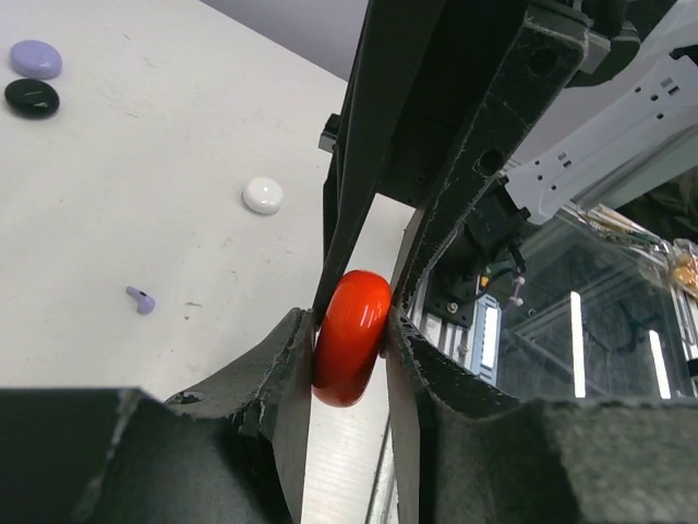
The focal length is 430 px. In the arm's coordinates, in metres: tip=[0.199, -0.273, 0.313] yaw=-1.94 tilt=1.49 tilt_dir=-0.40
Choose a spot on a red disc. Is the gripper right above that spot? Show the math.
Red disc: pixel (352, 326)
Spot straight below the gripper: (349, 318)
Offset right in the picture ≈ -0.004 m
Offset up in the picture ≈ -0.010 m
Picture right, in the arm's axes = (cos(yaw), sin(yaw)) = (cos(-1.94), sin(-1.94)) = (-0.361, -0.933)
Picture up, in the arm's axes = (-sin(yaw), cos(yaw)) = (0.933, -0.361)
Move = offset right · picture right + offset up · picture up = -0.004 · (-0.361, -0.933) + (-0.010) · (0.933, -0.361) = (-0.008, 0.007) m
Goal = tip + move = (0.199, -0.273) + (-0.008, 0.007) = (0.191, -0.266) m
Length of the move = √((-0.008)² + 0.007²) = 0.011 m
Lined up (within 0.02 m)? 0.011 < 0.02, so yes
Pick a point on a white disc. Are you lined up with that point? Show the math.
White disc: pixel (263, 195)
Spot straight below the gripper: (349, 318)
Offset right in the picture ≈ -0.012 m
Offset up in the picture ≈ 0.292 m
Picture right, in the arm's axes = (cos(yaw), sin(yaw)) = (cos(-1.94), sin(-1.94)) = (-0.361, -0.933)
Picture up, in the arm's axes = (-sin(yaw), cos(yaw)) = (0.933, -0.361)
Move = offset right · picture right + offset up · picture up = -0.012 · (-0.361, -0.933) + 0.292 · (0.933, -0.361) = (0.277, -0.094) m
Goal = tip + move = (0.199, -0.273) + (0.277, -0.094) = (0.476, -0.367) m
Length of the move = √(0.277² + (-0.094)²) = 0.293 m
Lined up (within 0.02 m)? 0.293 ≥ 0.02, so no
